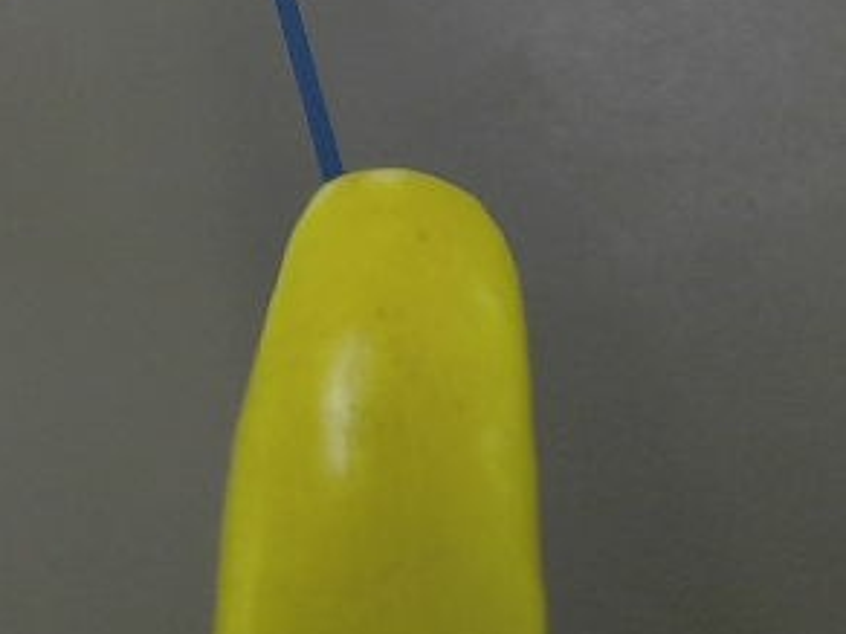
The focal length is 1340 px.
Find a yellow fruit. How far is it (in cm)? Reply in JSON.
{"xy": [380, 586], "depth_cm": 14.2}
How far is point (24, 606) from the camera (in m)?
0.57
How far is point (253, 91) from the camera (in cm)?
60.8
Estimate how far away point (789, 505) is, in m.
0.47
